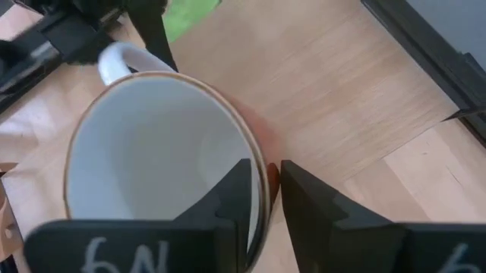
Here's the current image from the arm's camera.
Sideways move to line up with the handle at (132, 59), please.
Left: 0.073 m

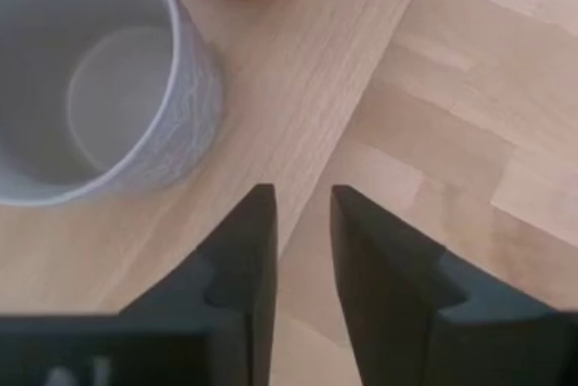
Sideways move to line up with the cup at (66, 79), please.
Left: 0.110 m

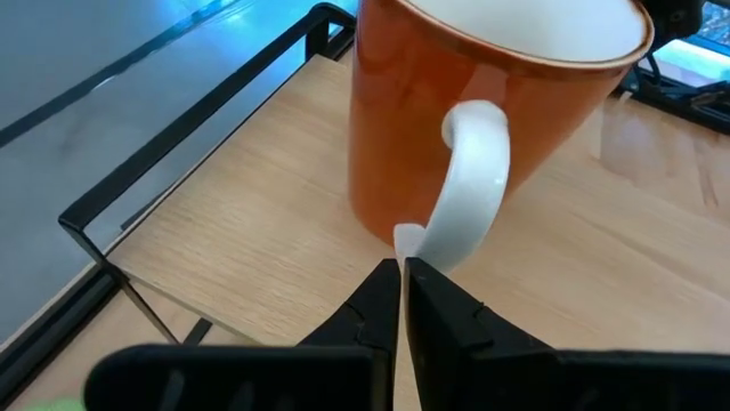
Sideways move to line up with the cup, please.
Right: 0.020 m

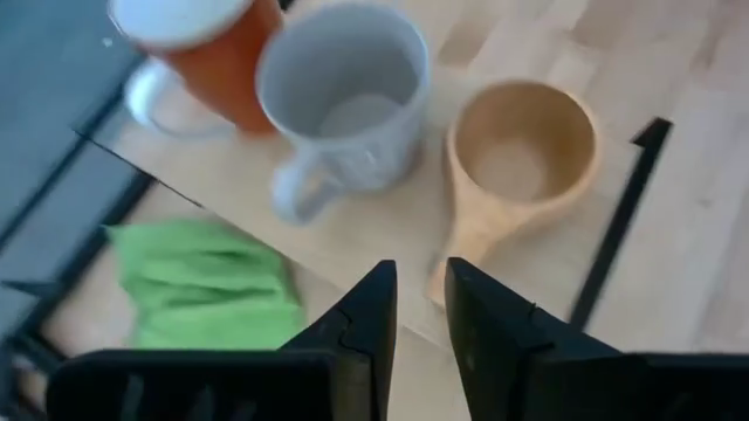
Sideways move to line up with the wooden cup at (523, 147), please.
Right: 0.096 m

